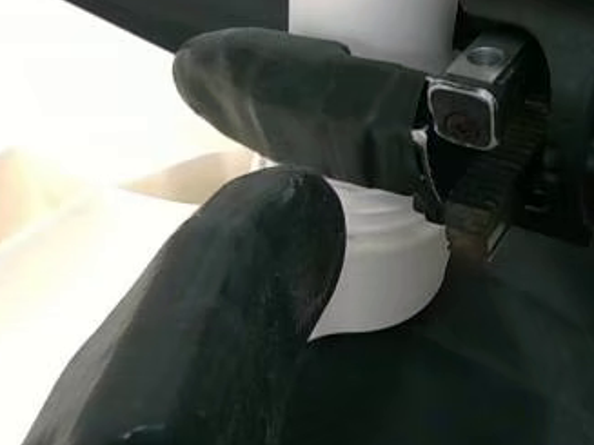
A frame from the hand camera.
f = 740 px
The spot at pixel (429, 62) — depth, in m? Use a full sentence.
The distance between the lens and the spot at pixel (429, 62) is 0.133 m.
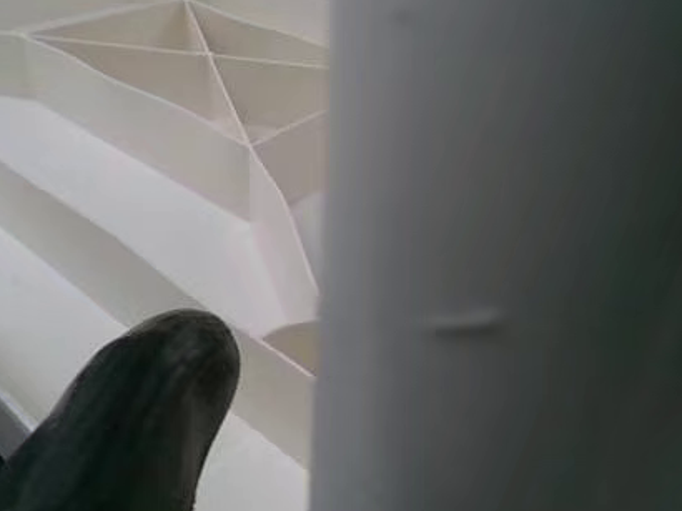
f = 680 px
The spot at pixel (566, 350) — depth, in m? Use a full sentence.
The distance between the lens and the spot at pixel (566, 350) is 0.068 m.
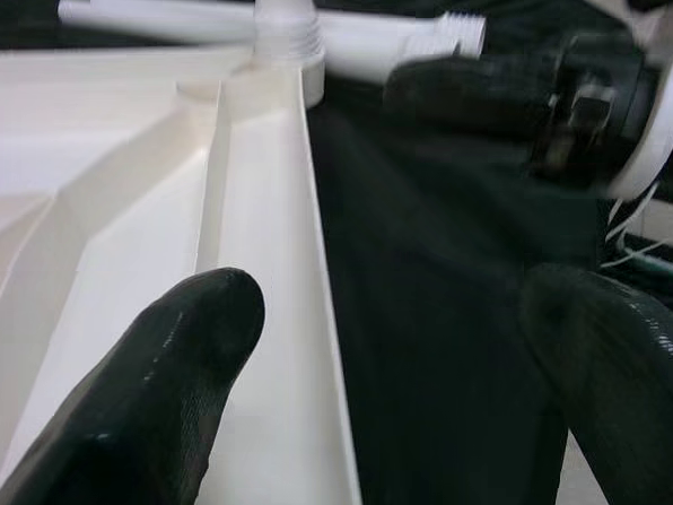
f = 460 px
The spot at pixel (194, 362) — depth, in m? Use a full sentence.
The distance between the lens and the spot at pixel (194, 362) is 0.072 m.
